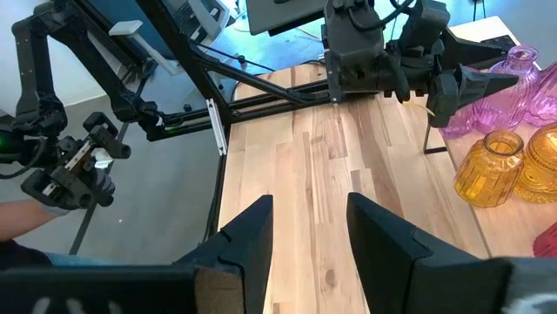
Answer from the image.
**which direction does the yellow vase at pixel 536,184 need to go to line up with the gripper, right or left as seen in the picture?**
left

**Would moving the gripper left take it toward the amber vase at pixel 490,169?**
nope

